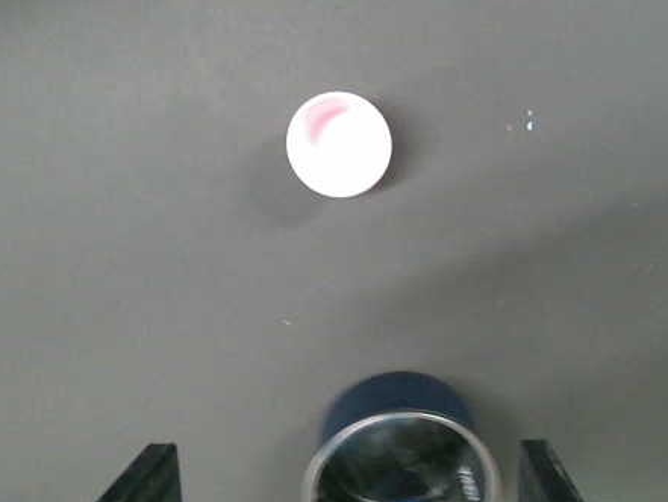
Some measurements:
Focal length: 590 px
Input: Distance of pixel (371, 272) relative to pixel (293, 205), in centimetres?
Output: 9.4 cm
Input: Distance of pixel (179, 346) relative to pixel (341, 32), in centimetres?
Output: 32.1 cm
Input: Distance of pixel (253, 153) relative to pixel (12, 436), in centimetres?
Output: 36.8 cm
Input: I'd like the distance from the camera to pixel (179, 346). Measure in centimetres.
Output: 56.9 cm
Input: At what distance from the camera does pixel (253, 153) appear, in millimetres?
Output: 521 mm
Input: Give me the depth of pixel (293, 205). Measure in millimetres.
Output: 532 mm
